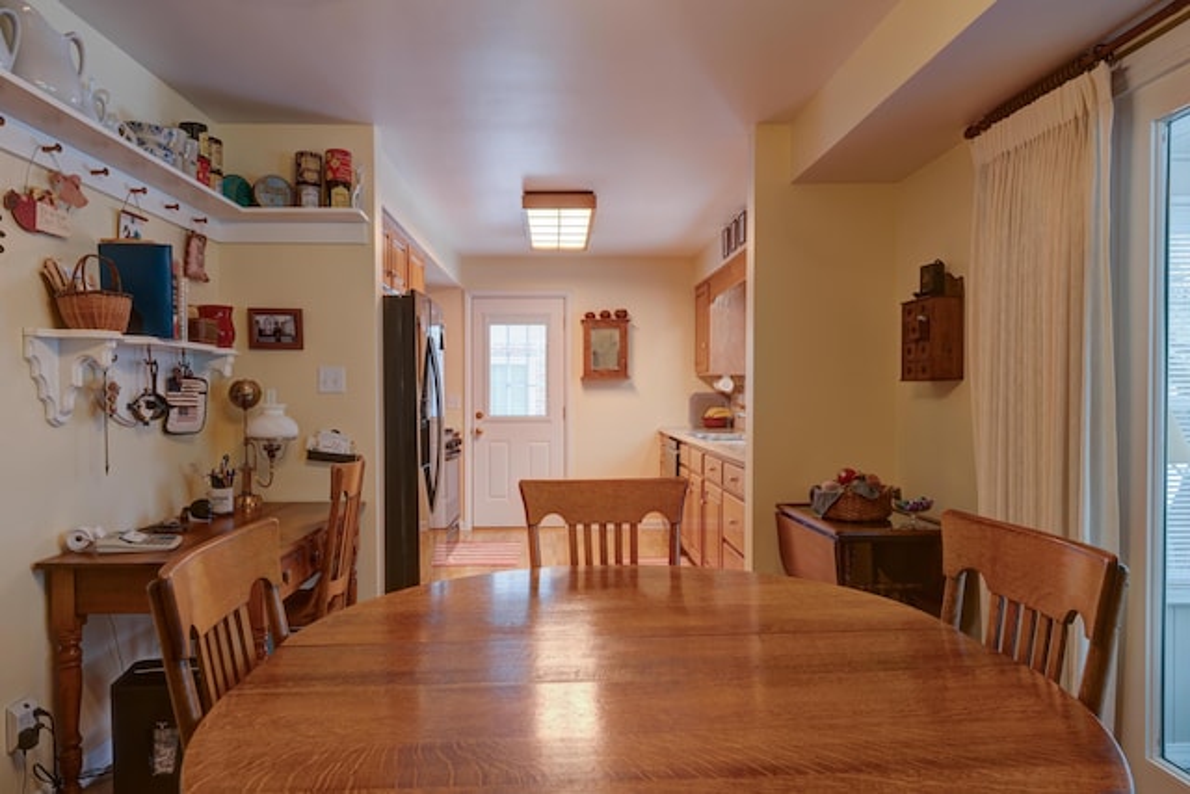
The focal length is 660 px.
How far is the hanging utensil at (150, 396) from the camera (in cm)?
225.4
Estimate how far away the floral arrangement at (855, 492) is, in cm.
252.9
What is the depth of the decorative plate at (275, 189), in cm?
267.8
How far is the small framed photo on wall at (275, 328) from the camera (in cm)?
277.0
